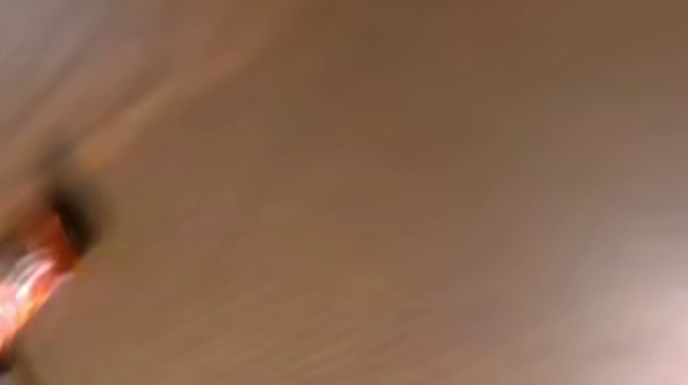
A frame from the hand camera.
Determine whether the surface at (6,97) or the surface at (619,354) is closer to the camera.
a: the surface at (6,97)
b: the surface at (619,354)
b
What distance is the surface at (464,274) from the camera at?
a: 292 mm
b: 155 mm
a
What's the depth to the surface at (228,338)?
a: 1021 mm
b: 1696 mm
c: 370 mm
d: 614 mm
c
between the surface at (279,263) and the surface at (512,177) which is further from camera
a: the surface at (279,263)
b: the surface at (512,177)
a
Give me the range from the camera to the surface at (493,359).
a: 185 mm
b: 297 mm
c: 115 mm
b
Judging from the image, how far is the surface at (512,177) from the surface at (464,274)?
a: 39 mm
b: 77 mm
a
